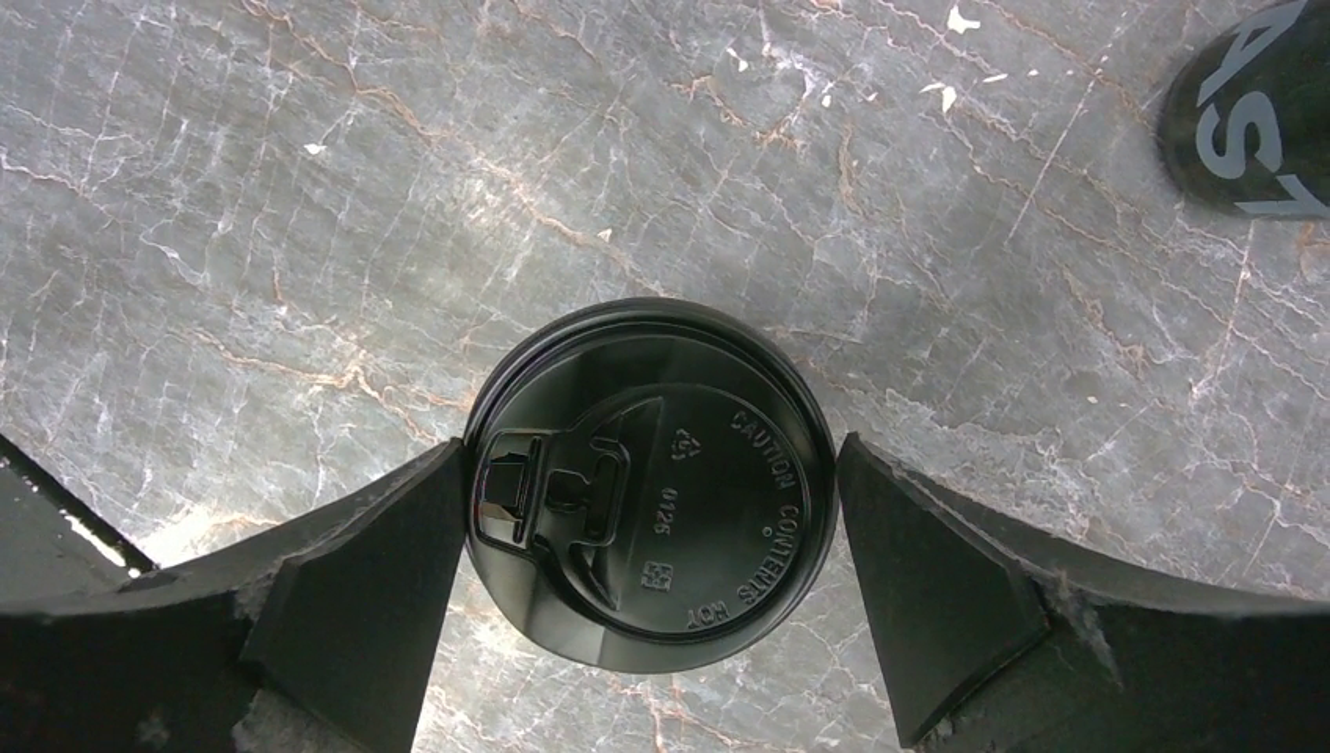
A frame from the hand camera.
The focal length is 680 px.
To fit around the black lid, the fingers should spread 7.9cm.
